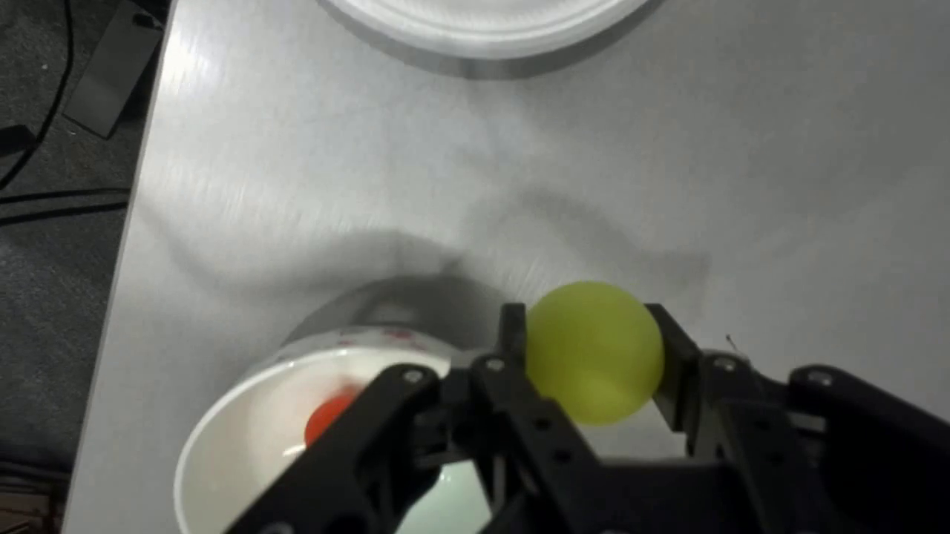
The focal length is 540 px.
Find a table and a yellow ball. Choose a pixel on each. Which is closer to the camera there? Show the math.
Table: at (786, 142), depth: about 30.6 cm
Yellow ball: at (594, 363), depth: about 14.8 cm
Compare the depths: 14.8 < 30.6
Closer to the camera: yellow ball
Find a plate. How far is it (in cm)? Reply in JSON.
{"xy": [485, 43], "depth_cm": 23.7}
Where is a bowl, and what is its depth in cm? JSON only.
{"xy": [236, 455], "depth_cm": 28.3}
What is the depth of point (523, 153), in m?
0.29
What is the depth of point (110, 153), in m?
1.00
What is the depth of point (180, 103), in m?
0.25
